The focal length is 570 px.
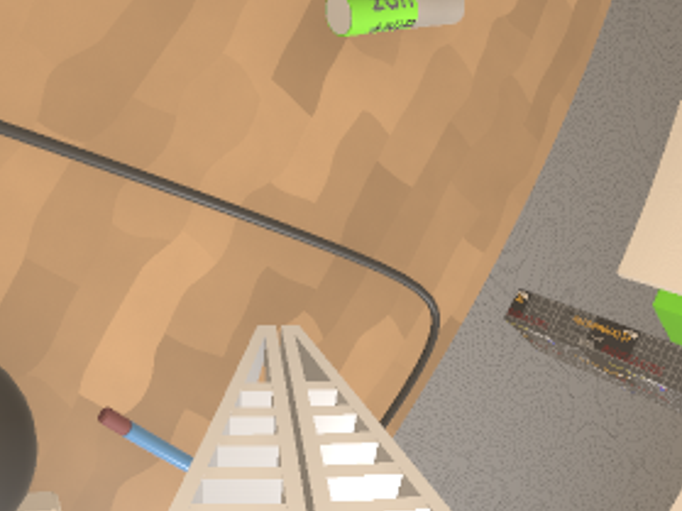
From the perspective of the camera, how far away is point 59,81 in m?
0.189

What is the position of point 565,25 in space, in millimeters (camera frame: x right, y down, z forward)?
(153, -149, 341)

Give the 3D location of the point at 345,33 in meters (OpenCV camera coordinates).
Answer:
(0.005, -0.096, 0.238)

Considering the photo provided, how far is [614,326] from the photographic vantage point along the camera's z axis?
4.821 ft

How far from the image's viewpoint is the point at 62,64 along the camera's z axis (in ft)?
0.617

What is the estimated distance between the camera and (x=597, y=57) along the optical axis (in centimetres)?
181.2

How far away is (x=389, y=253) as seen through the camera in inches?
11.50

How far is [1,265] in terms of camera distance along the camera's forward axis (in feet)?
0.623

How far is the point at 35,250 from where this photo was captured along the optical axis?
0.645 feet

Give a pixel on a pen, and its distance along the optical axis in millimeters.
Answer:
(145, 438), 230 millimeters

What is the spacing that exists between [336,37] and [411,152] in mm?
70

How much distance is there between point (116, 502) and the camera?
9.31 inches

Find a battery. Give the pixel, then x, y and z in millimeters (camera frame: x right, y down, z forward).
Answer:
[392, 8], at (26, -109, 239)
